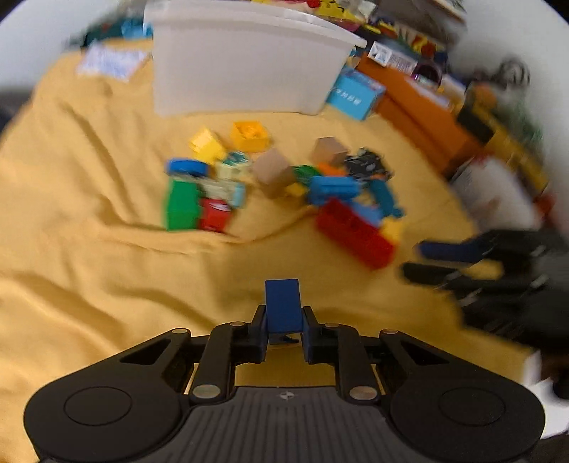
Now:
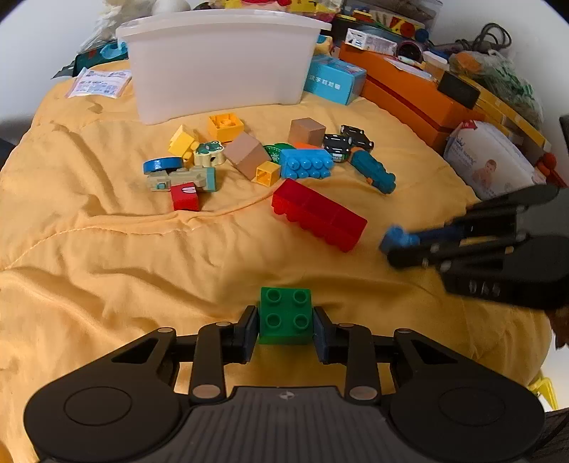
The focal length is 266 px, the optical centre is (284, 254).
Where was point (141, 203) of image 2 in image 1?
[160, 213]
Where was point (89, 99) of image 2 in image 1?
[98, 77]
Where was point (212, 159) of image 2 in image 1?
[237, 172]
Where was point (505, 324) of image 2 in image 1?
[490, 357]
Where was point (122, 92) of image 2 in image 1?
[135, 75]
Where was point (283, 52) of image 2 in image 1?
[315, 62]
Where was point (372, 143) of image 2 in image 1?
[389, 172]
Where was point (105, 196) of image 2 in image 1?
[118, 200]
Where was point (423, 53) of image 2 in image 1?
[442, 78]
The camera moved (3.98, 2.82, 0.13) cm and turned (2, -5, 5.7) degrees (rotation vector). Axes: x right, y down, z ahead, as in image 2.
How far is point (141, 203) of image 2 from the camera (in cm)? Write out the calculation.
Same point in image 1: (160, 213)
Lens distortion: too large to triangulate
Estimated depth: about 20.4 cm
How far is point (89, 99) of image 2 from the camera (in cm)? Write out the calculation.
Same point in image 1: (98, 77)
Lens distortion: too large to triangulate
Estimated depth: about 28.7 cm
